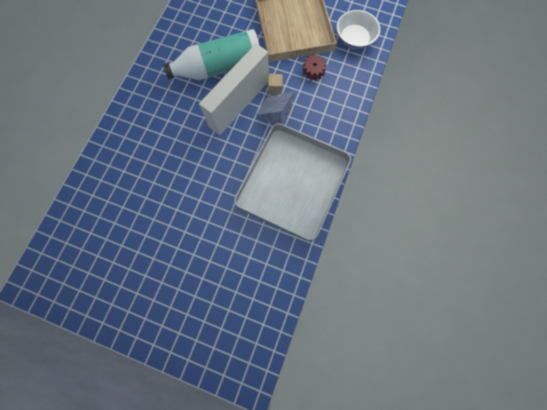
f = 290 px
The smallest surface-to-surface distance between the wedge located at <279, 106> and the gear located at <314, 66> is 81 mm.
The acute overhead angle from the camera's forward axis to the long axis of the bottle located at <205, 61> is 71°.
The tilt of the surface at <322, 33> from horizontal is 0°.
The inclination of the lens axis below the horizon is 76°.
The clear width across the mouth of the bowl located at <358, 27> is 89 mm.
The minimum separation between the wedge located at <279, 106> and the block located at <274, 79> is 8 mm.
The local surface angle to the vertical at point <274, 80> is 90°.
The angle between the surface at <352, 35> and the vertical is 90°.
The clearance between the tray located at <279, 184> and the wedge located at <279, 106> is 6 mm.
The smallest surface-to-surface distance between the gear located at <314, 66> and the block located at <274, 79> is 51 mm.
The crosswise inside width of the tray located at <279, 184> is 167 mm.
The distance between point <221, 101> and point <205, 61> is 124 mm.
